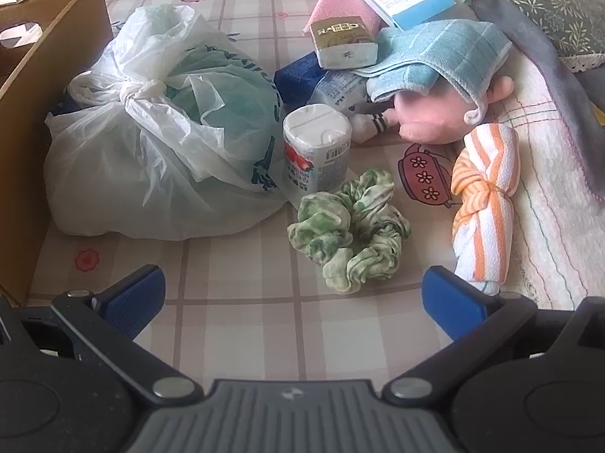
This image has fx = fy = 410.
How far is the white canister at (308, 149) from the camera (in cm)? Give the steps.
Actual size ≈ 4.7 cm
Endpoints: (284, 149), (348, 149)
Size in pixels = 348 - 284 = 64 px
Depth = focal length * actual size / size in pixels = 410 * 4.7 / 64 = 30.1 cm
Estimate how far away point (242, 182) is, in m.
0.29
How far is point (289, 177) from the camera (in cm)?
31.8
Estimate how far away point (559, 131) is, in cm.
28.5
